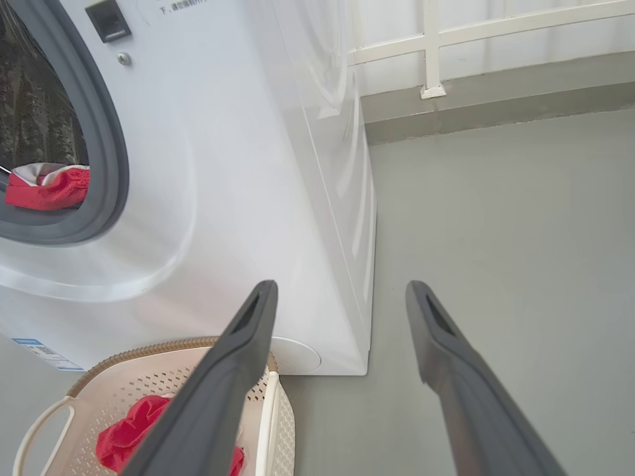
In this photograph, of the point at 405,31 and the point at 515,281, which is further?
the point at 405,31

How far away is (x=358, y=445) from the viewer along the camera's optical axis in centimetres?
40.6

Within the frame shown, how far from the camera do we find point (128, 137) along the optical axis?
27.4 centimetres

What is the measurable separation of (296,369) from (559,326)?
0.396 metres

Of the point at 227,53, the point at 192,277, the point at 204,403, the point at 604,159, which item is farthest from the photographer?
the point at 604,159

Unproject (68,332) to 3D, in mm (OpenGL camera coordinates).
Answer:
(-377, -143, -486)

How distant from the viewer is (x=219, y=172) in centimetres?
25.8

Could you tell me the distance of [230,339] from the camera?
0.082 m

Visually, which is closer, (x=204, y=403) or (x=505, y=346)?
(x=204, y=403)

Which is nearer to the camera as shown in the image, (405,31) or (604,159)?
(604,159)

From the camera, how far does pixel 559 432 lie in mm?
355

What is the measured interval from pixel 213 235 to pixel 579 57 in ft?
4.364

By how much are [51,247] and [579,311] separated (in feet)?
2.364

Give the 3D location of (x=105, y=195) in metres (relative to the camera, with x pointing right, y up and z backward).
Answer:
(-0.200, 0.040, -0.315)

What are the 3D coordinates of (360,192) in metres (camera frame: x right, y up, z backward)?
(0.069, 0.074, -0.537)

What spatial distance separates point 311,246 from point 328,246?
2.1 centimetres

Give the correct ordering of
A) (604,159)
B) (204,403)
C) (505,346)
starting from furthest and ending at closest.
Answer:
(604,159) > (505,346) > (204,403)

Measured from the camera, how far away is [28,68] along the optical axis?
1.958ft

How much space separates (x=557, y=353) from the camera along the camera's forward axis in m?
0.426

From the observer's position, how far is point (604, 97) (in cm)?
85.8

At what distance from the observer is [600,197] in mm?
630

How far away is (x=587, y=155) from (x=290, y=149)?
0.841 m
